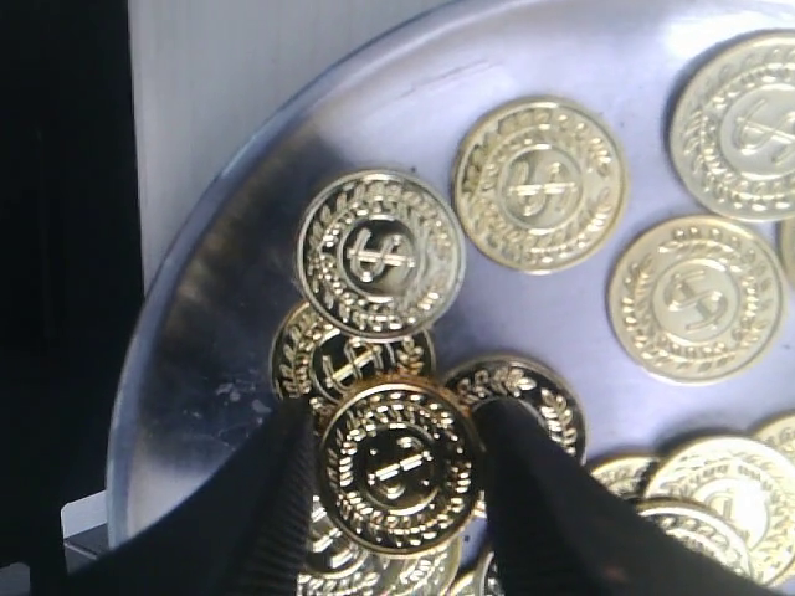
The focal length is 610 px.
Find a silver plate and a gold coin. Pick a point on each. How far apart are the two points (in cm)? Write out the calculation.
Silver plate: at (399, 104), depth ≈ 11.9 cm
Gold coin: at (539, 176), depth ≈ 12.2 cm
Gap in the image plane ≈ 3.1 cm
Depth gap = 12.2 − 11.9 = 0.3 cm
Total distance = √(gap in the image plane² + depth gap²) = √(3.1² + 0.3²) = 3.1 cm
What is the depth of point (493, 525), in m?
0.11
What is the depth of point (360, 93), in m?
0.12
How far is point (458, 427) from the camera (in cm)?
12.3
